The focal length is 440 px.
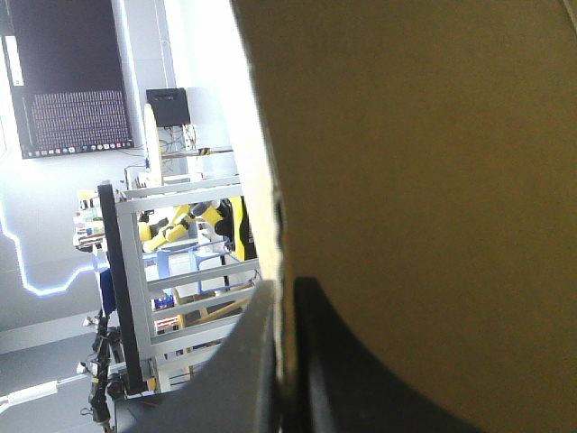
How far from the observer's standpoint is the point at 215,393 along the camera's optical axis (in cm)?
6.8

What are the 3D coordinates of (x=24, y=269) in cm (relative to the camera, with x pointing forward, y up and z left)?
(633.3, -105.6, 365.4)

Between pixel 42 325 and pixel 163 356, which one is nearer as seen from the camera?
pixel 163 356

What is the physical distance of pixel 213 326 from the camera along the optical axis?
1947 millimetres

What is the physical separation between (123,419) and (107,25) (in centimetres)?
606.4

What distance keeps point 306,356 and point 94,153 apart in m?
7.02

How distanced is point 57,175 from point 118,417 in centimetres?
544.3

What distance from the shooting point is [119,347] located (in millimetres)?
2318

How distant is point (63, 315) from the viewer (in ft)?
21.49

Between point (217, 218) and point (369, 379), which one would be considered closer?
point (369, 379)

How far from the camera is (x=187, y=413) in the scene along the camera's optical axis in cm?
6.2

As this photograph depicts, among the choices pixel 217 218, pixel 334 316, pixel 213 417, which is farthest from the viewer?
pixel 217 218

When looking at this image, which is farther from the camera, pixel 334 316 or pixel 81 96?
pixel 81 96

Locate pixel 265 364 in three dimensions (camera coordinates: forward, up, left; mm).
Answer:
(78, -30, 3)

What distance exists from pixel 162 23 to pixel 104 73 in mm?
1150

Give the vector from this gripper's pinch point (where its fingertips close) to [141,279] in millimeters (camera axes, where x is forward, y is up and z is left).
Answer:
(1688, -312, 582)

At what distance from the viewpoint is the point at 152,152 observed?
347.6 centimetres

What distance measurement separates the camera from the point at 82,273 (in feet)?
21.58

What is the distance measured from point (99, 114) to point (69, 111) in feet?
1.26

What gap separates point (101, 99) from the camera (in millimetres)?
6475

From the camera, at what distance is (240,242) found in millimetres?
3616

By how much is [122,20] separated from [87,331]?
453.5cm

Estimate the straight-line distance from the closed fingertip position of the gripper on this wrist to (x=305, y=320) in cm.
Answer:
2.7

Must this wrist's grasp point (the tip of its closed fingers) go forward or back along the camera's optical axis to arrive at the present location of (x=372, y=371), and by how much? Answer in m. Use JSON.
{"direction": "back", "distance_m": 0.046}

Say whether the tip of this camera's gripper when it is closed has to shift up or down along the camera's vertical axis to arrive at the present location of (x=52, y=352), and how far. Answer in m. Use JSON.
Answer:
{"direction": "down", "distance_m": 2.098}

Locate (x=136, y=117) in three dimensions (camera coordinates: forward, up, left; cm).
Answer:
(664.2, 113.6, 219.9)

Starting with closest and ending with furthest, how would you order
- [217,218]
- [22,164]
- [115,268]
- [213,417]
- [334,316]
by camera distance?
[213,417]
[334,316]
[115,268]
[217,218]
[22,164]
